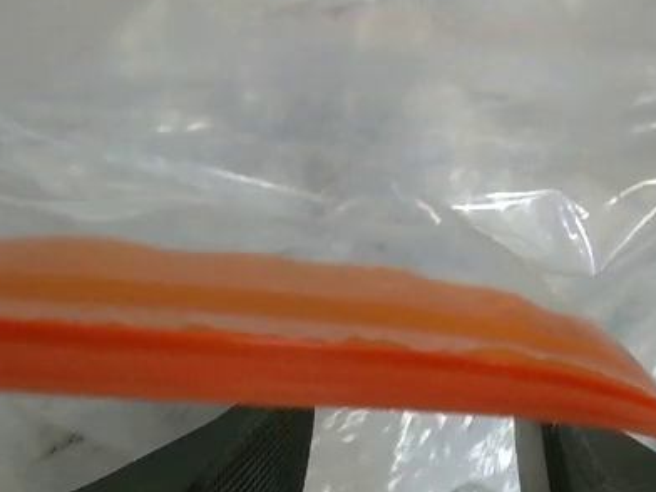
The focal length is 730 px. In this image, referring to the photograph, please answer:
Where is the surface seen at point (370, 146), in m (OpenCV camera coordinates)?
(0.009, -0.019, 0.143)

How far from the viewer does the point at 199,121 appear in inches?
4.93

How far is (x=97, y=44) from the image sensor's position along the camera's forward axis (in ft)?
0.373

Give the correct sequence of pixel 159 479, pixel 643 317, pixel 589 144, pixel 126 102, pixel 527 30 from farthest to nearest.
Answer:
1. pixel 643 317
2. pixel 589 144
3. pixel 527 30
4. pixel 126 102
5. pixel 159 479

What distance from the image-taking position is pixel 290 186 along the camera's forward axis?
0.452 ft

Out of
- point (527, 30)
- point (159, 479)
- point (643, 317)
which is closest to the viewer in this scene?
point (159, 479)

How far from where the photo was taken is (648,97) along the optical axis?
178mm

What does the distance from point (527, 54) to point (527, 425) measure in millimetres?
80

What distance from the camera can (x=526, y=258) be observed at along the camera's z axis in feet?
0.577

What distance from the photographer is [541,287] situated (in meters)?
0.183

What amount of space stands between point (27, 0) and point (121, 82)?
16 mm

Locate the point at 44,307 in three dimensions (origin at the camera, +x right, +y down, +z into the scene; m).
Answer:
(-0.044, 0.010, 0.122)

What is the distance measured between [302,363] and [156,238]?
3.6 centimetres

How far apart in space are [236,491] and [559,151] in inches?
4.49

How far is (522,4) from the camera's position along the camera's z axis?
0.485 ft

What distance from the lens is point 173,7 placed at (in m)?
0.117

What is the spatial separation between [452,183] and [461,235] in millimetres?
13

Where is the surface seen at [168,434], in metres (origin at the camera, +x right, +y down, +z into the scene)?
(-0.030, 0.036, 0.143)

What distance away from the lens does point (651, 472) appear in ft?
0.266

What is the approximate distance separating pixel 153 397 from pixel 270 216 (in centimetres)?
3.9

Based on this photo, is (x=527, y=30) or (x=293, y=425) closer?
(x=293, y=425)

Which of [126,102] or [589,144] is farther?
[589,144]

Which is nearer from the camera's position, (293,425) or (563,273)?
(293,425)
